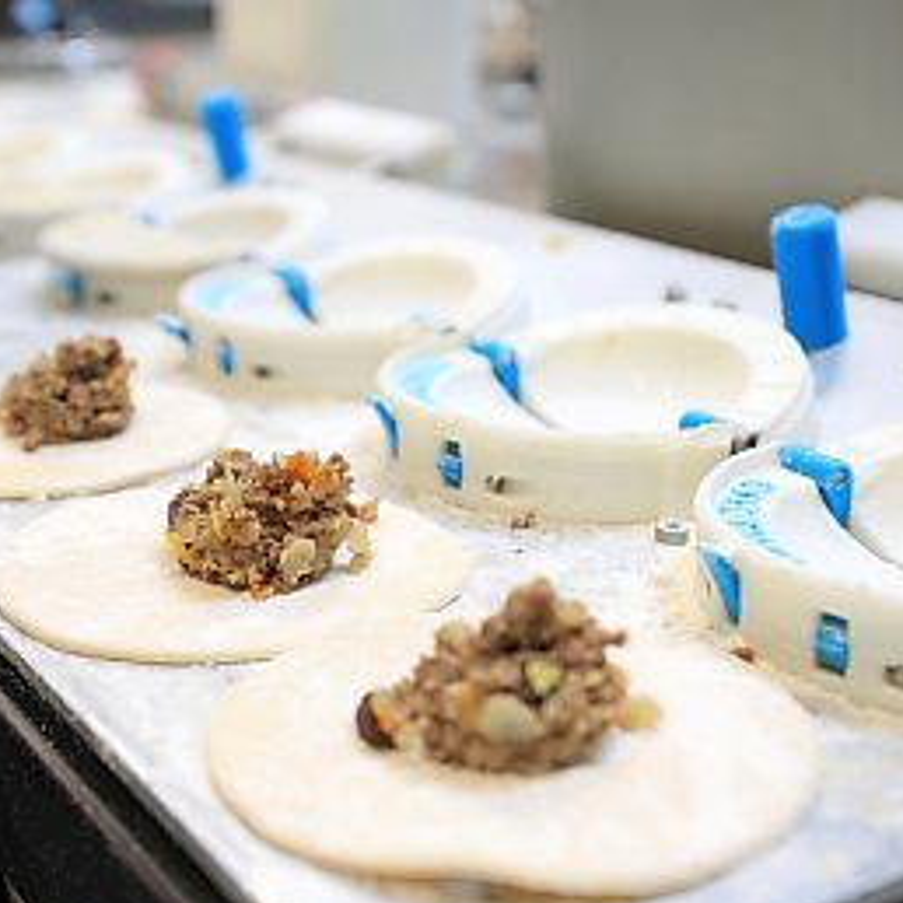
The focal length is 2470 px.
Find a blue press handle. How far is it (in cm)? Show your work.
Position in the image: (810, 274)
Edges: (799, 208), (820, 348)
Size in the image = √((820 - 799)² + (348 - 208)²) = 142 px
Real size ≈ 4.3 cm
Distance = focal length × real size / size in the image = 2470 × 4.3 / 142 = 74.8 cm
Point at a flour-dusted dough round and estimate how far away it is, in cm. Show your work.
Position in the image: (498, 817)
Edges: (211, 761), (813, 789)
Size in the image = √((813 - 211)² + (789 - 761)²) = 603 px
Real size ≈ 13.0 cm
Distance = focal length × real size / size in the image = 2470 × 13.0 / 603 = 53.3 cm
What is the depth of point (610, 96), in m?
0.95
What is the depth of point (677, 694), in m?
0.56
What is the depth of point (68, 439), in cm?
75.1
